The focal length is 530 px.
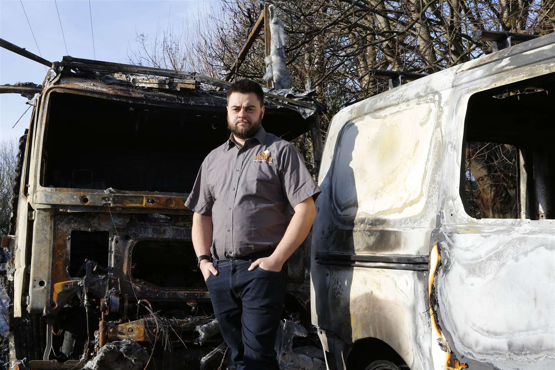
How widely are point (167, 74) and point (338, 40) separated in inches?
187

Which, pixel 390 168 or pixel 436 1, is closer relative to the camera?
pixel 390 168

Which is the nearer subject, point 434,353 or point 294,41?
point 434,353

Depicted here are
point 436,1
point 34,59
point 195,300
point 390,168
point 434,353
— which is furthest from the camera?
point 436,1

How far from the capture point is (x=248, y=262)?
275cm

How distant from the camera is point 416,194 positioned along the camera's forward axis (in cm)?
241

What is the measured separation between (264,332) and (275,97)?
234 cm

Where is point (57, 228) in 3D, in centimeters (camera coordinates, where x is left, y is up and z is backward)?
(155, -31, -377)

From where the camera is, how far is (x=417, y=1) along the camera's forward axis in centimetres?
734

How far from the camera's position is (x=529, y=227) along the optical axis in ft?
6.01

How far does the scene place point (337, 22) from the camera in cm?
776

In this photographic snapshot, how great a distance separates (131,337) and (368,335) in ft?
5.72

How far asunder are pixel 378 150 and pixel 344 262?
0.61m

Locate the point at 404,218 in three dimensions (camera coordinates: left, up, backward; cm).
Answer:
(-58, -15, -244)

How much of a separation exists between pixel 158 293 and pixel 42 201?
1.04 metres

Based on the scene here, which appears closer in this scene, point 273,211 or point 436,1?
point 273,211

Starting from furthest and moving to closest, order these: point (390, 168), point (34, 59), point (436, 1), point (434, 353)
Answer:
1. point (436, 1)
2. point (34, 59)
3. point (390, 168)
4. point (434, 353)

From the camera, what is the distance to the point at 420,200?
7.77ft

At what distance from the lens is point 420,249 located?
89.7 inches

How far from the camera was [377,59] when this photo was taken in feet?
28.7

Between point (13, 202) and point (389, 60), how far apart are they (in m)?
5.42

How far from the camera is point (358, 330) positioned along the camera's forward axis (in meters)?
2.66

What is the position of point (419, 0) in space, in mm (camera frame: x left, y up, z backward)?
(-1942, 2523, -7316)
